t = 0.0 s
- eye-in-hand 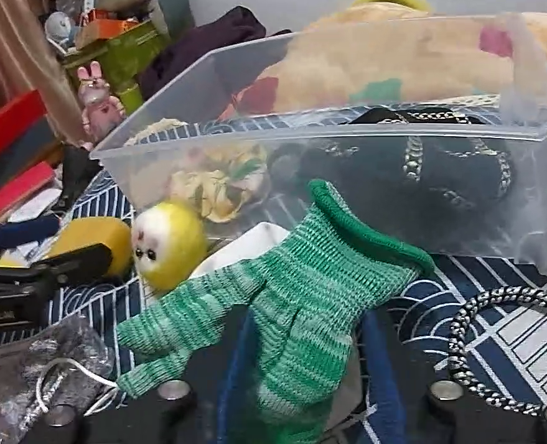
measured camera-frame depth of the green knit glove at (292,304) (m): 0.12
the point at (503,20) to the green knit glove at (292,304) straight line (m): 0.23
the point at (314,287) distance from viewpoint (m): 0.12
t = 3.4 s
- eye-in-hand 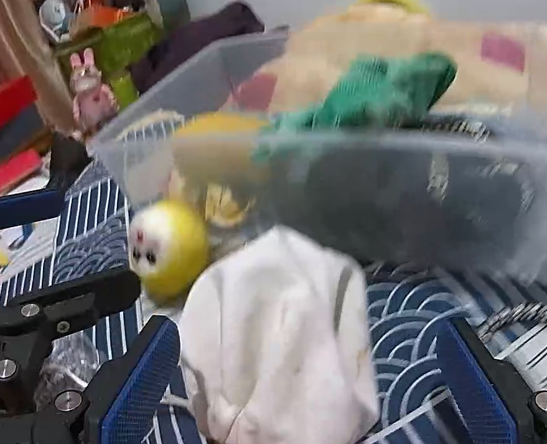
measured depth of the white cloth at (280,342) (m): 0.12
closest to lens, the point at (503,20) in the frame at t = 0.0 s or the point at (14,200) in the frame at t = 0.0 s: point at (503,20) in the frame at t = 0.0 s
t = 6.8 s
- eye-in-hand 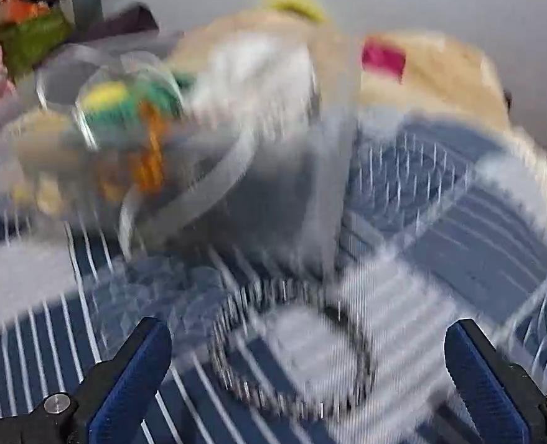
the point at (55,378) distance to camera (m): 0.15
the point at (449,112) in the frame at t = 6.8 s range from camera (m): 0.58
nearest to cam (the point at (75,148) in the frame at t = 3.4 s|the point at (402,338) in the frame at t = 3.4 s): point at (402,338) in the frame at t = 3.4 s
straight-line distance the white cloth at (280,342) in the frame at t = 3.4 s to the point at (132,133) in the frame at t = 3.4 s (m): 0.17
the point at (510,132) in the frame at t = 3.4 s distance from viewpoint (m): 0.22
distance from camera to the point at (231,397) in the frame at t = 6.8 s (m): 0.14
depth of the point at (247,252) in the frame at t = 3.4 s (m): 0.14
